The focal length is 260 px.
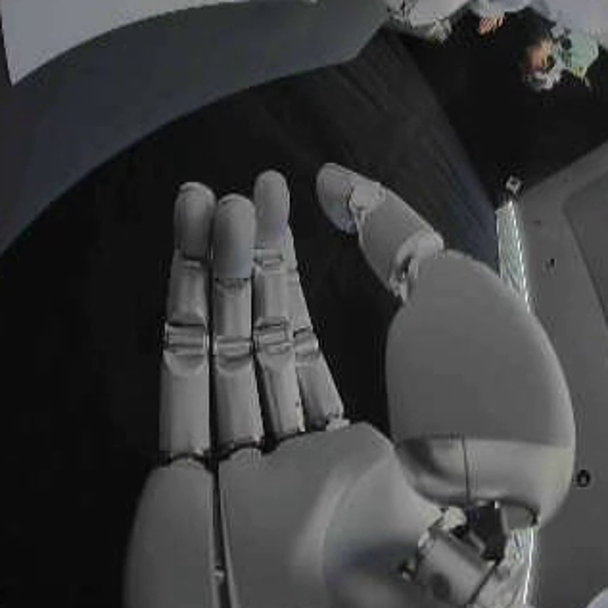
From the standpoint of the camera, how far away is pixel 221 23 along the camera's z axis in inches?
8.63

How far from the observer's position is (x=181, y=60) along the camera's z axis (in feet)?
0.727

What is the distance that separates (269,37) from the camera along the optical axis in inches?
12.09

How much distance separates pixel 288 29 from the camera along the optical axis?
1.059 ft

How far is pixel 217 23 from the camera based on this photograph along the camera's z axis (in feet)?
0.704

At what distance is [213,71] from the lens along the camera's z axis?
0.926ft

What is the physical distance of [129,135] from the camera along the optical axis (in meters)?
0.246

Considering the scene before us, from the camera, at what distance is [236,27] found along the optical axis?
0.242 metres

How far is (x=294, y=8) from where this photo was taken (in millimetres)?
284
